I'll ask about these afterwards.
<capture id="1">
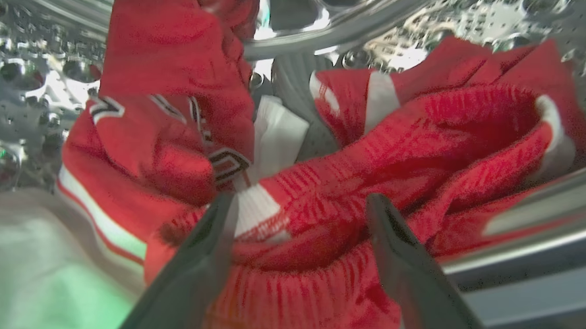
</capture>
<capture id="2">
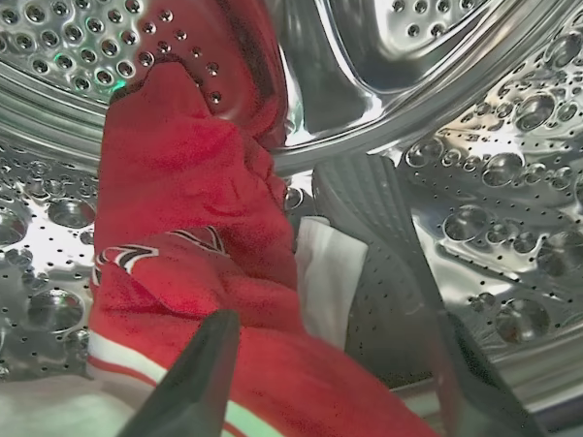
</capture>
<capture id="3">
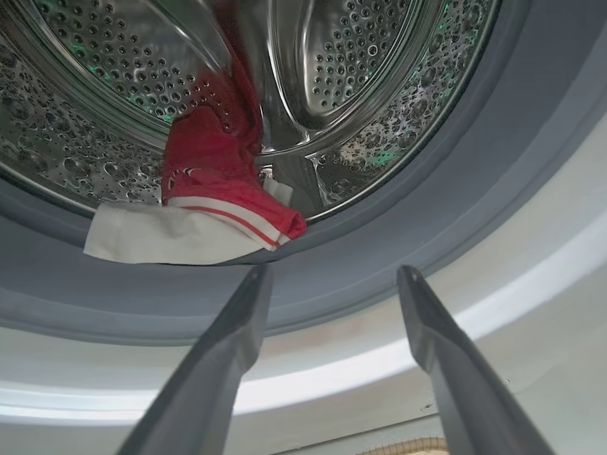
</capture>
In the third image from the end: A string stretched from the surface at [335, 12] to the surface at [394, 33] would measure 5.9 cm.
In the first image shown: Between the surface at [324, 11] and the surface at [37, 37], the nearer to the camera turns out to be the surface at [37, 37].
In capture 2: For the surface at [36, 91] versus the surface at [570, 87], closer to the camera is the surface at [570, 87].
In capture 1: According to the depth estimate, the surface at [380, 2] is 28.5 cm from the camera.
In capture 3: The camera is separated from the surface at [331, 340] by 20.0 cm.
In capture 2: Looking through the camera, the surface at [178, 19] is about 31.4 cm away.
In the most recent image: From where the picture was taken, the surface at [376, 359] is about 20.2 cm away.
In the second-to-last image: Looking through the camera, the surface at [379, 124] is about 33.9 cm away.
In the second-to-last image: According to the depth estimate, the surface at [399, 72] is 32.3 cm from the camera.
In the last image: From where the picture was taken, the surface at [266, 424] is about 22.8 cm away.
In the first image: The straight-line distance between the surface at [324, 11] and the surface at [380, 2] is 5.0 cm.
